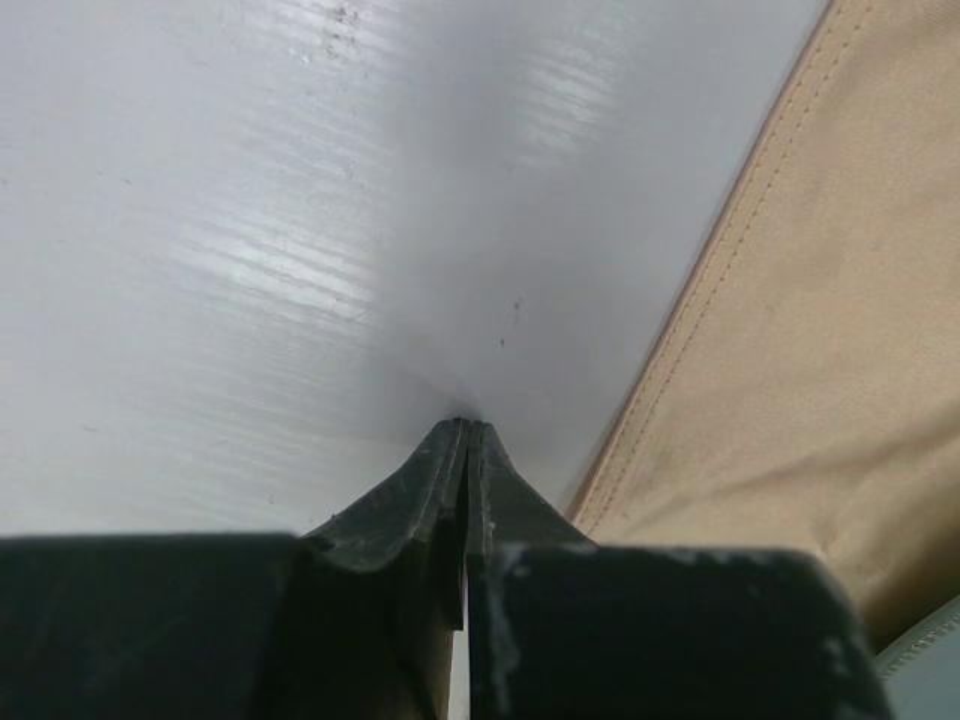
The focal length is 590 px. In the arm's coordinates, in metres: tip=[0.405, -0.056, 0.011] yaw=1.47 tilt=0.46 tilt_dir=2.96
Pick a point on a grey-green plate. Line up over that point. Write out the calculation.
Grey-green plate: at (918, 666)
Going straight down, the gripper lands at: (468, 427)
Error right in the picture ≈ 0.140 m
Error up in the picture ≈ -0.086 m
Picture right, in the arm's axes = (cos(yaw), sin(yaw)) = (cos(1.47), sin(1.47)) = (0.101, 0.995)
Picture up, in the arm's axes = (-sin(yaw), cos(yaw)) = (-0.995, 0.101)
Move = error right · picture right + error up · picture up = 0.140 · (0.101, 0.995) + (-0.086) · (-0.995, 0.101) = (0.100, 0.131) m
Target = tip + move = (0.405, -0.056) + (0.100, 0.131) = (0.505, 0.075) m
Length of the move = √(0.100² + 0.131²) = 0.165 m
Lined up before the move (within 0.02 m)? 0.165 ≥ 0.02, so no
